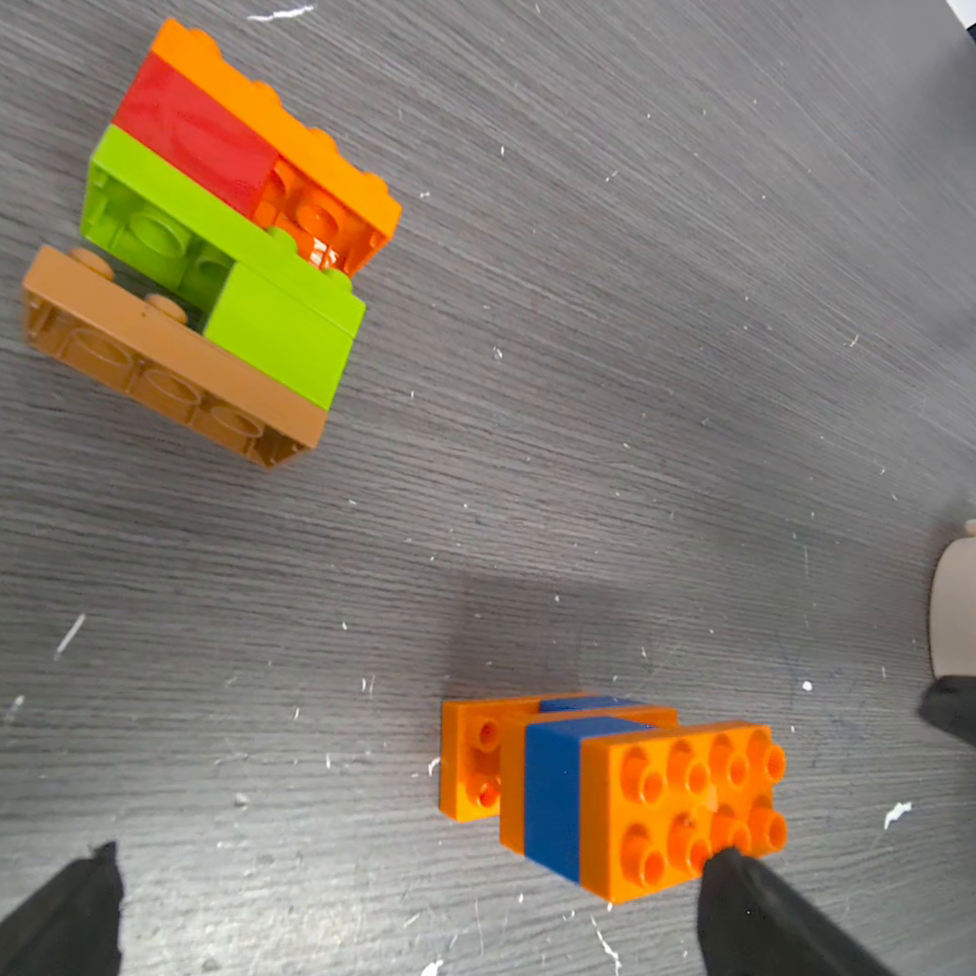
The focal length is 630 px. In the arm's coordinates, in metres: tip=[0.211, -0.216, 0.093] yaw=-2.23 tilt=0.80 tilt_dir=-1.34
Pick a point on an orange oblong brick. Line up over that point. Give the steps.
Orange oblong brick: at (118, 337)
Where the gripper would land: (229, 787)
Offset right in the picture ≈ -0.035 m
Offset up in the picture ≈ 0.093 m
Picture right, in the arm's axes = (cos(yaw), sin(yaw)) = (cos(-2.23), sin(-2.23)) = (-0.612, -0.790)
Picture up, in the arm's axes = (-sin(yaw), cos(yaw)) = (0.790, -0.612)
Move = offset right · picture right + offset up · picture up = -0.035 · (-0.612, -0.790) + 0.093 · (0.790, -0.612) = (0.095, -0.029) m
New position = tip + move = (0.211, -0.216) + (0.095, -0.029) = (0.306, -0.245) m
Length of the move = √(0.095² + (-0.029)²) = 0.099 m
Lined up before the move (within 0.02 m)? 0.099 ≥ 0.02, so no
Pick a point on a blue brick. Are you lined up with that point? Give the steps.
Blue brick: at (555, 739)
Where the gripper would land: (229, 787)
Offset right in the picture ≈ 0.064 m
Offset up in the picture ≈ 0.013 m
Picture right, in the arm's axes = (cos(yaw), sin(yaw)) = (cos(-2.23), sin(-2.23)) = (-0.612, -0.790)
Picture up, in the arm's axes = (-sin(yaw), cos(yaw)) = (0.790, -0.612)
Move = offset right · picture right + offset up · picture up = 0.064 · (-0.612, -0.790) + 0.013 · (0.790, -0.612) = (-0.029, -0.059) m
New position = tip + move = (0.211, -0.216) + (-0.029, -0.059) = (0.182, -0.275) m
Length of the move = √((-0.029)² + (-0.059)²) = 0.066 m
Lined up (within 0.02 m)? 0.066 ≥ 0.02, so no
